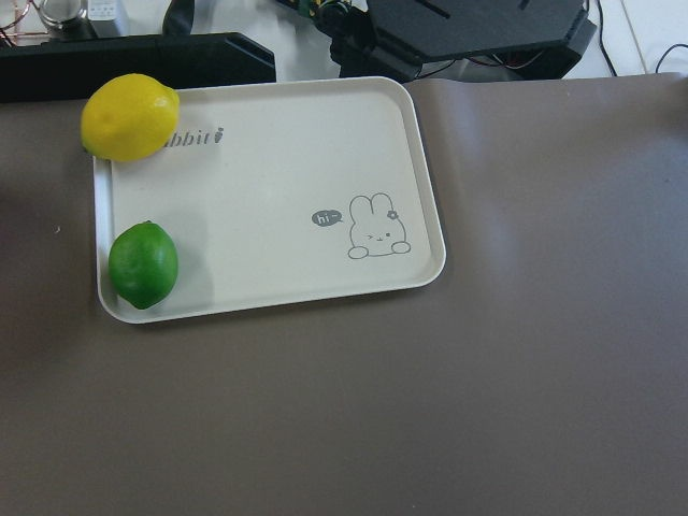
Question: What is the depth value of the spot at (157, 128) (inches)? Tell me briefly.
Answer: Close to 17.6 inches.

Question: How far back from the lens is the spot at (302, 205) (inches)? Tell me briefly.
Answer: Roughly 18.8 inches from the viewpoint.

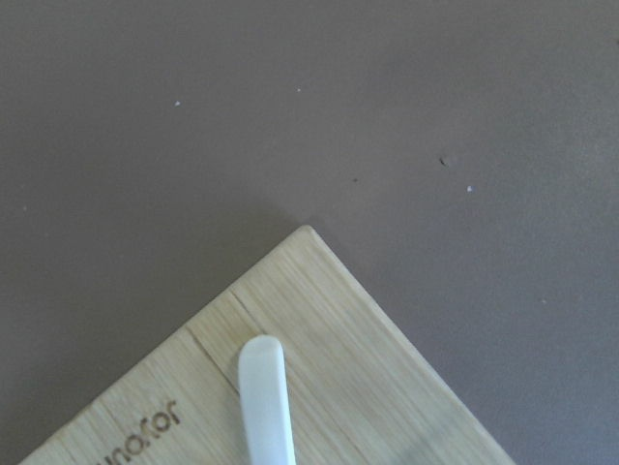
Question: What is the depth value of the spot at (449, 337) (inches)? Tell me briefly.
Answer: Close to 7.4 inches.

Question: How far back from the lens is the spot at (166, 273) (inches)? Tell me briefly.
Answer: Roughly 7.9 inches from the viewpoint.

